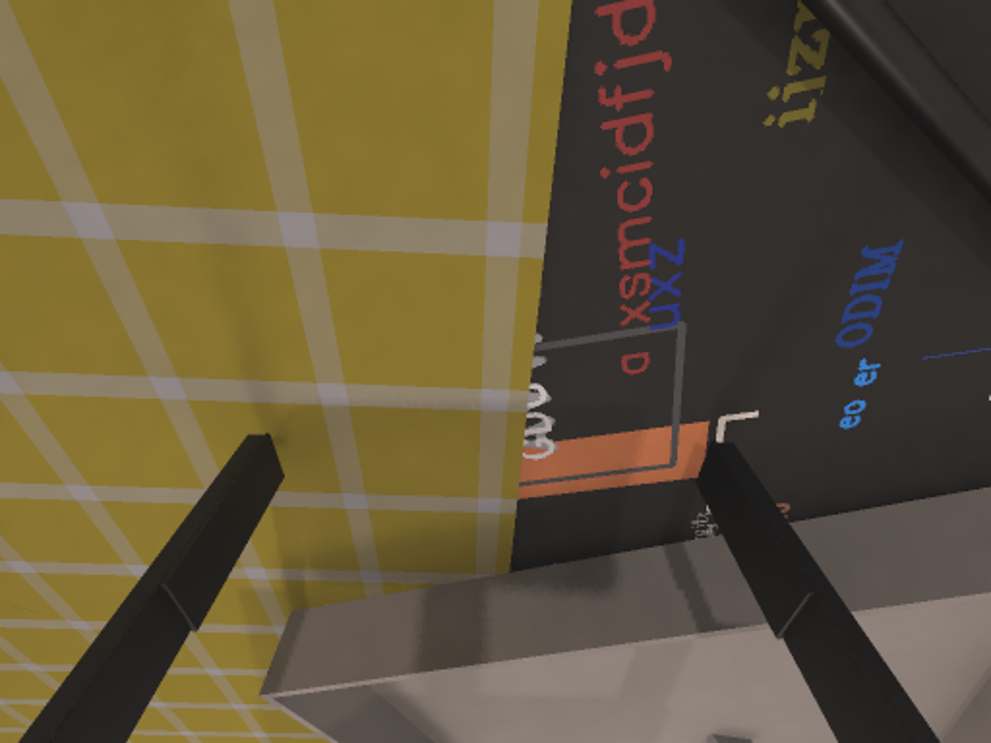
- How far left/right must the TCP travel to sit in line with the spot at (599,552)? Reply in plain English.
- Roughly 2.9 centimeters to the right.
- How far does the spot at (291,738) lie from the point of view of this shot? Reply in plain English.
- Roughly 19.1 centimeters.
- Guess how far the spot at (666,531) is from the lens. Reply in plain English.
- About 11.0 centimeters.
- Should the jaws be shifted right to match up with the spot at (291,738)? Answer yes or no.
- no
